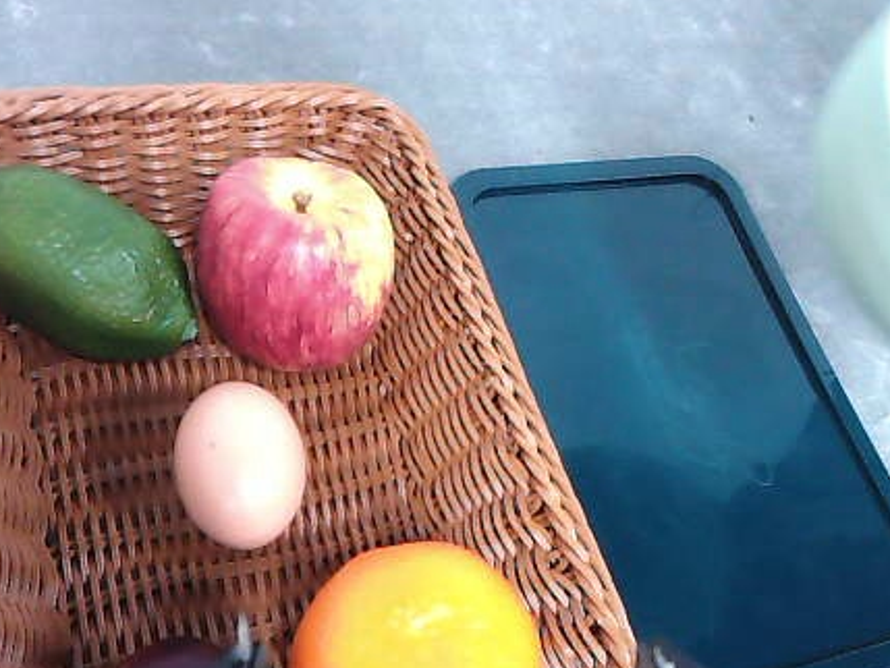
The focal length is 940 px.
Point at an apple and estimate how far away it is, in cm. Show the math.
Position in the image: (295, 239)
Edge pixels: (295, 158), (295, 370)
Size in pixels = 370 - 158 = 212 px
Actual size ≈ 7.6 cm
Distance from the camera = focal length * actual size / size in pixels = 940 * 7.6 / 212 = 33.7 cm
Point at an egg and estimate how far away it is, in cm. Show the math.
Position in the image: (239, 455)
Edge pixels: (240, 382), (240, 548)
Size in pixels = 548 - 382 = 166 px
Actual size ≈ 5.7 cm
Distance from the camera = focal length * actual size / size in pixels = 940 * 5.7 / 166 = 32.3 cm
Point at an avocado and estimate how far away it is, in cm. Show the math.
Position in the image: (61, 254)
Edge pixels: (40, 331), (118, 199)
Size in pixels = sqrt((118 - 40)^2 + (331 - 199)^2) = 153 px
Actual size ≈ 5.3 cm
Distance from the camera = focal length * actual size / size in pixels = 940 * 5.3 / 153 = 32.6 cm
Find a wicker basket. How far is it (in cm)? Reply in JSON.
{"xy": [54, 554], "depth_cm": 31.7}
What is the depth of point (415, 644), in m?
0.27
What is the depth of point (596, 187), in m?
0.47
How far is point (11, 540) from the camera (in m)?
0.29
